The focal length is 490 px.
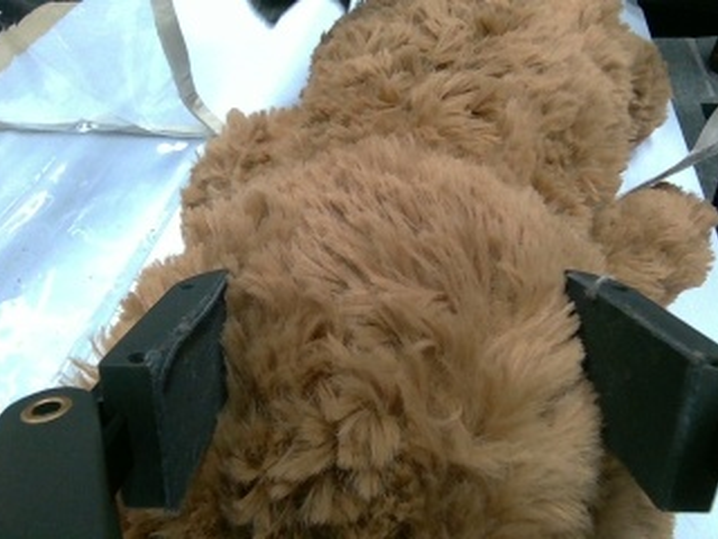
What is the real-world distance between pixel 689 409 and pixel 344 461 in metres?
0.050

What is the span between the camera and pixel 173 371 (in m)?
0.069

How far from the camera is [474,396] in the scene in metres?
0.079

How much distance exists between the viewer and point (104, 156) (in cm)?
31.1

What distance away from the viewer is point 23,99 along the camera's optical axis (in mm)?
347

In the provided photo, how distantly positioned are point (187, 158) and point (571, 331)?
0.897ft

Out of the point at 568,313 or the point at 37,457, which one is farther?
the point at 568,313

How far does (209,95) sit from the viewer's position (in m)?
0.344

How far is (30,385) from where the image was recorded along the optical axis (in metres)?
0.215

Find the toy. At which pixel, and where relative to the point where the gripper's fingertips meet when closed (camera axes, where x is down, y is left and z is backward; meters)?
[404,279], offset (-0.006, 0.000, 0.028)

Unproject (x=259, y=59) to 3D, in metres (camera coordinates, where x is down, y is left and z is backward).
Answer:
(-0.160, 0.076, -0.369)

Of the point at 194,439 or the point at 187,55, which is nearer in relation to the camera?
the point at 194,439

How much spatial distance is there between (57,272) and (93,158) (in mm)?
93

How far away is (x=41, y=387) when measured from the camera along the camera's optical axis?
0.703ft

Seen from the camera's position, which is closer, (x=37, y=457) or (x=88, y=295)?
(x=37, y=457)

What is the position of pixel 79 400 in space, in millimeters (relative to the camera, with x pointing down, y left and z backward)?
(17, 37, -63)

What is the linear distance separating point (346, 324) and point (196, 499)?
0.126 ft

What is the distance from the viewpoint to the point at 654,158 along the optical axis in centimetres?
27.1
